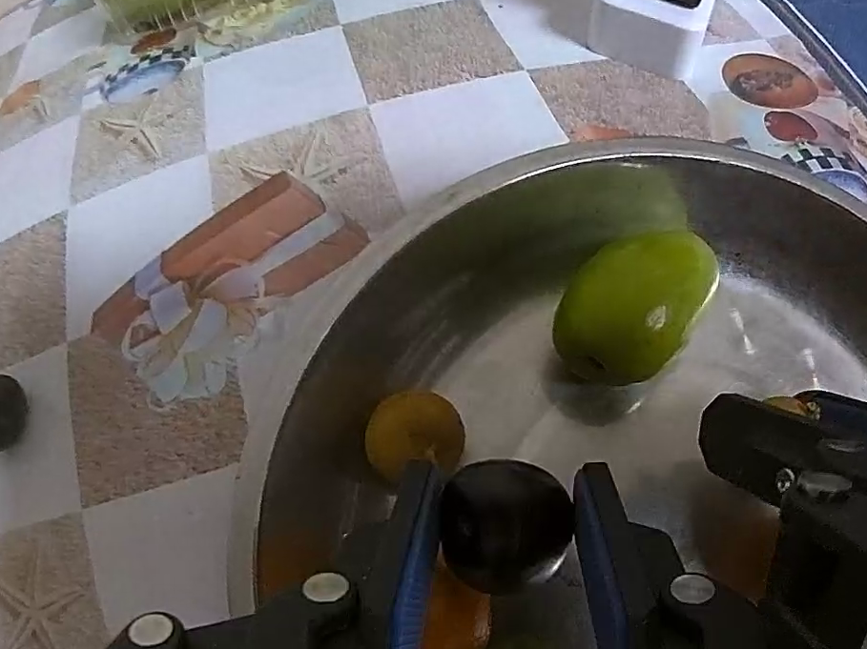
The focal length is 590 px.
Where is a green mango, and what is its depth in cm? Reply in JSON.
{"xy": [634, 308], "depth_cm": 14.5}
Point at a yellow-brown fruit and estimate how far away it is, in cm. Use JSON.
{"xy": [415, 435], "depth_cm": 14.0}
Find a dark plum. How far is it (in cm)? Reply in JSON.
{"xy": [507, 527], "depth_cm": 10.6}
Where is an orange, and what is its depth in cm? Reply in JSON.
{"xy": [458, 635], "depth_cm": 11.3}
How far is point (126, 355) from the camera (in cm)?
16.4
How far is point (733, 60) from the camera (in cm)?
23.9
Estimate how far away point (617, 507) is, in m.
0.100
